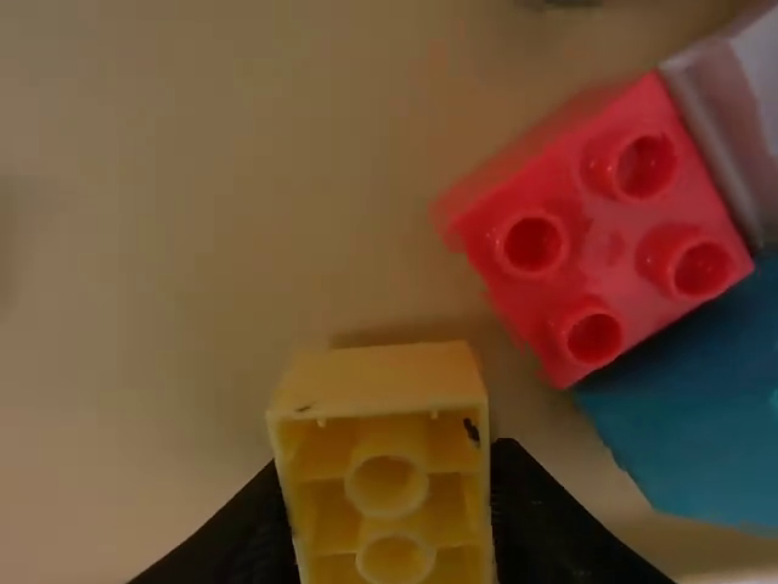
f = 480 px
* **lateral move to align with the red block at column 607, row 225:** right 1.1 inches
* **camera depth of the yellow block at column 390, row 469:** 2.9 inches
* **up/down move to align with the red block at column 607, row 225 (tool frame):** up 2.1 inches
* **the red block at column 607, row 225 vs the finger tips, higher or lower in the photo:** higher
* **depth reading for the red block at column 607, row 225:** 2.5 inches
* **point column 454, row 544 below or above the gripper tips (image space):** below
